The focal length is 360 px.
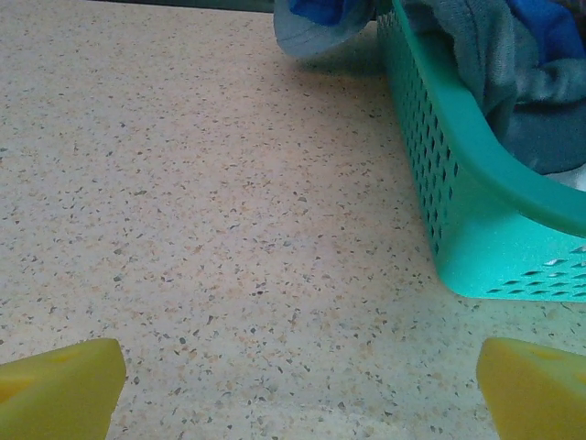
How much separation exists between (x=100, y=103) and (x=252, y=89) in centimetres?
12.1

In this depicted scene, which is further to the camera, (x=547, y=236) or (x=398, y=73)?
(x=398, y=73)

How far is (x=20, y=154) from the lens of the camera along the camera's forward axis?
240mm

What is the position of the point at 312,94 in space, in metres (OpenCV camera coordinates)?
(0.015, -0.108, 0.299)

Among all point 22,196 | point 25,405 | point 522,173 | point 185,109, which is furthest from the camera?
point 185,109

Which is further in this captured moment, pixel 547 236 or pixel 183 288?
pixel 183 288

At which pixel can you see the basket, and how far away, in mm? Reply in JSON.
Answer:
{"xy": [458, 211], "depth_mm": 147}

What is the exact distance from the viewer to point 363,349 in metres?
0.168

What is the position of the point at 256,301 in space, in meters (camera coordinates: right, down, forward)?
(-0.019, 0.039, 0.181)

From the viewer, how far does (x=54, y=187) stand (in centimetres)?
22.3

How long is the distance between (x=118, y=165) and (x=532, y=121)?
23.8 cm

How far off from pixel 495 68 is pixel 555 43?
0.082 meters

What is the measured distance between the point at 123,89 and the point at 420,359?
0.966ft

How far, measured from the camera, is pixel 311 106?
28.9 centimetres

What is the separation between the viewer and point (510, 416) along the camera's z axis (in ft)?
0.265

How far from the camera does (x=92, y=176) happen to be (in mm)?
230

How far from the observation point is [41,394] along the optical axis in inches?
2.59

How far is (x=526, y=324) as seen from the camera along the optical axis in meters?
0.179
